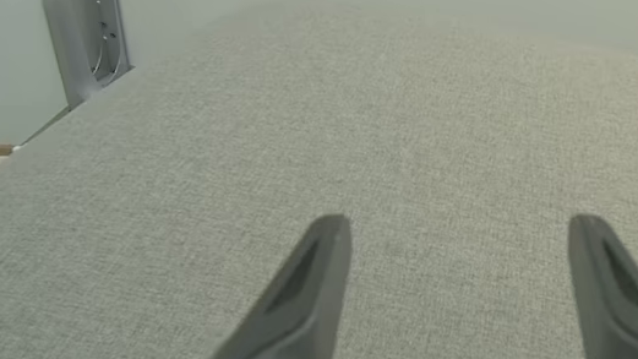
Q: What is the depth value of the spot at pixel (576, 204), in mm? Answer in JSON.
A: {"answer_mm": 282}
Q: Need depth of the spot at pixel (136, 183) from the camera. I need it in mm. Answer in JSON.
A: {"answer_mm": 305}
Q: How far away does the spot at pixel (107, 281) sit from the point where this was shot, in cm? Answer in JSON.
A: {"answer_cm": 25.5}
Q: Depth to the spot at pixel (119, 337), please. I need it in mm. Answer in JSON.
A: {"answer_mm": 234}
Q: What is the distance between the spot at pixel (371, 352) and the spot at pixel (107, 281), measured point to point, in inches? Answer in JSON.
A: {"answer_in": 4.3}
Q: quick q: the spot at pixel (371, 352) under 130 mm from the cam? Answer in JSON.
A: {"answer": false}
